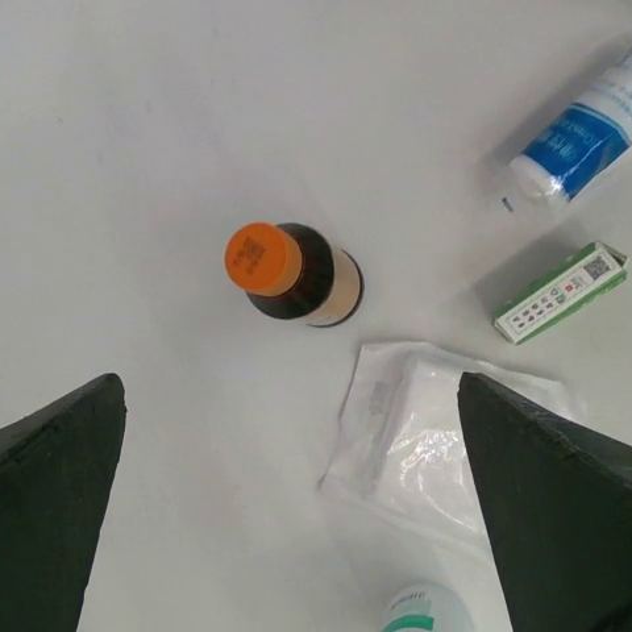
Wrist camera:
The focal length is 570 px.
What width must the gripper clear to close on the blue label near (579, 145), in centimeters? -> Roughly 3.3 centimeters
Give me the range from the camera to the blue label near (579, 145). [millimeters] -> Roughly 251 millimeters
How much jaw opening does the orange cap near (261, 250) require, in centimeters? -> Roughly 3.1 centimeters
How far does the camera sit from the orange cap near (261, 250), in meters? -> Roughly 0.227 meters
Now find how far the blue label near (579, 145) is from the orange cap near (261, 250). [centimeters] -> Roughly 15.0 centimeters
